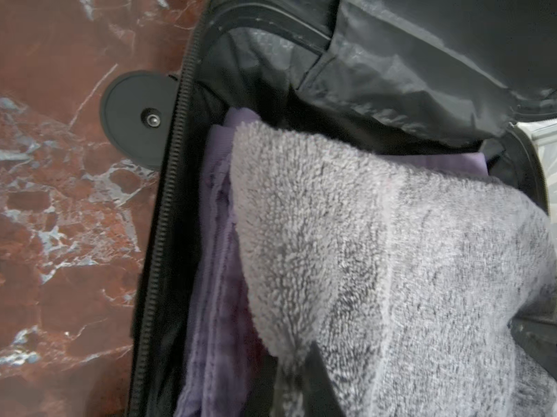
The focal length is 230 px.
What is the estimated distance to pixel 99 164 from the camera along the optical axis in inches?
7.21

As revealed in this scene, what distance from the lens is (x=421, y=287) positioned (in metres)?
0.152

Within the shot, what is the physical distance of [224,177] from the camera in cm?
12.3

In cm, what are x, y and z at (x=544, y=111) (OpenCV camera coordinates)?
(28.5, -9.7, 23.3)

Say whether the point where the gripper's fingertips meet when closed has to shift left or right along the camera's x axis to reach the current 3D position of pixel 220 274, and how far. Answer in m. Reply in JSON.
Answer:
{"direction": "left", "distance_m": 0.033}

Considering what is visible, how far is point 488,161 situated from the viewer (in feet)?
0.875

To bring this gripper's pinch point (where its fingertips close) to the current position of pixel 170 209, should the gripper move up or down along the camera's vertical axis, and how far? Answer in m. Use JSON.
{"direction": "up", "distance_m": 0.050}

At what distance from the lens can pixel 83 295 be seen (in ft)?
0.562

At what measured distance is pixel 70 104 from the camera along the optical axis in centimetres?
18.1

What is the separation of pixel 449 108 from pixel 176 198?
0.234 meters

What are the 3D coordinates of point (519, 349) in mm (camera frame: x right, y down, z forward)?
(213, 116, 194)

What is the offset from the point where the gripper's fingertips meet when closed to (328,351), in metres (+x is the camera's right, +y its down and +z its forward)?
(0.019, 0.014, 0.017)

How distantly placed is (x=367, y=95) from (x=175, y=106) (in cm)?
14.9

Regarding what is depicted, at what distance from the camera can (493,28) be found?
6.22 inches

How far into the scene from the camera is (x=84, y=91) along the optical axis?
185 mm

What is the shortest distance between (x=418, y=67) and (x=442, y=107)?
5.0 cm

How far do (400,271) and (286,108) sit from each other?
0.153 metres

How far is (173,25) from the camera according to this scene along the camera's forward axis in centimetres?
21.4

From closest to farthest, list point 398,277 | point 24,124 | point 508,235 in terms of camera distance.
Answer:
1. point 398,277
2. point 24,124
3. point 508,235

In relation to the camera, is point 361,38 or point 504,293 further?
point 504,293

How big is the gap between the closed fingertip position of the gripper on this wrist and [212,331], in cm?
3.9

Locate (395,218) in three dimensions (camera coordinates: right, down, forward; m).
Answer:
(0.074, 0.006, 0.143)

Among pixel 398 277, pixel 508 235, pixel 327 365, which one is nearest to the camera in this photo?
pixel 327 365

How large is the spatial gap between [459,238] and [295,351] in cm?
16.1

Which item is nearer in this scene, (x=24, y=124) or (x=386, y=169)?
(x=386, y=169)

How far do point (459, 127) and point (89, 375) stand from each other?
0.363 m
